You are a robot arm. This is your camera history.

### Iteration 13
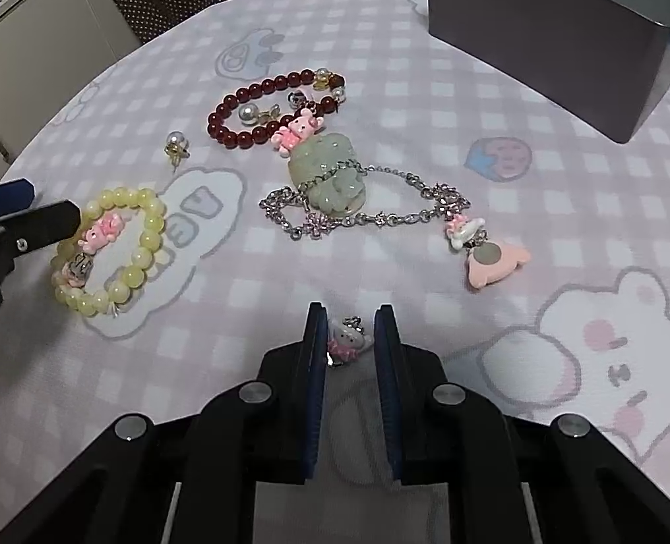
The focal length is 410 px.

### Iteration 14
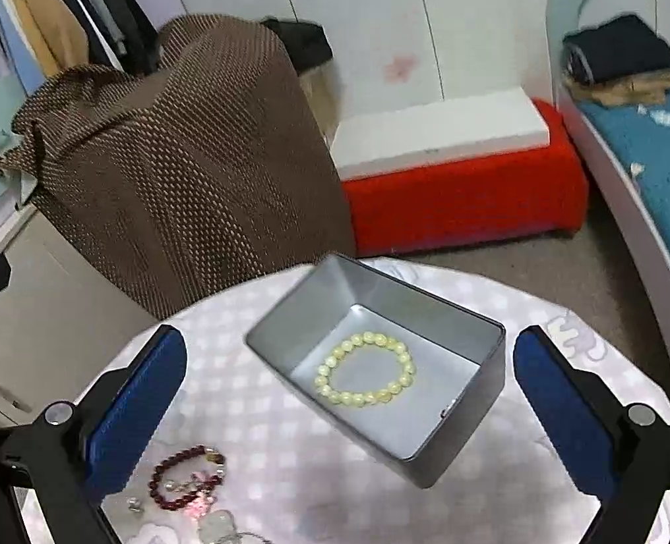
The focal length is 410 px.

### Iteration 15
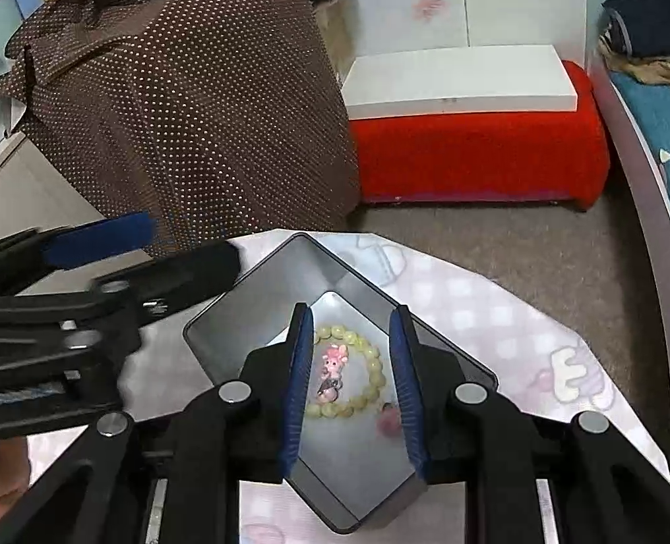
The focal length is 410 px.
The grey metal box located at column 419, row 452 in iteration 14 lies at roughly 18 cm from the camera.
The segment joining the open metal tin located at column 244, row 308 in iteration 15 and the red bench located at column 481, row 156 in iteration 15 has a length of 92 cm.
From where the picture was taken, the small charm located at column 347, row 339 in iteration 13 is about 14 cm away.
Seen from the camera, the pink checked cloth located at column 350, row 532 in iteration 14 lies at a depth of 22 cm.
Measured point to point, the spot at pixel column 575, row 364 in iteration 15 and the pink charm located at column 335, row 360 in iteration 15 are 15 cm apart.
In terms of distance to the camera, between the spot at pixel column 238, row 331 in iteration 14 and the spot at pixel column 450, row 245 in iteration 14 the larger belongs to the spot at pixel column 450, row 245 in iteration 14.
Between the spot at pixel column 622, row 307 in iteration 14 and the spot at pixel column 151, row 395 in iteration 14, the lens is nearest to the spot at pixel column 151, row 395 in iteration 14.
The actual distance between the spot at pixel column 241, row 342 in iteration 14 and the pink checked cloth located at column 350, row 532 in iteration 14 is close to 20 cm.
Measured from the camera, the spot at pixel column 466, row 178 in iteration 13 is 16 cm away.
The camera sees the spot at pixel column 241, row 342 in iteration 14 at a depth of 36 cm.
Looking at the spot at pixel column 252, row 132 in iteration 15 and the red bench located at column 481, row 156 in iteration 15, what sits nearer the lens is the spot at pixel column 252, row 132 in iteration 15.
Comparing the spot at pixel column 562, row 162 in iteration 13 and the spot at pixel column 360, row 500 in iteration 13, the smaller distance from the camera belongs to the spot at pixel column 360, row 500 in iteration 13.
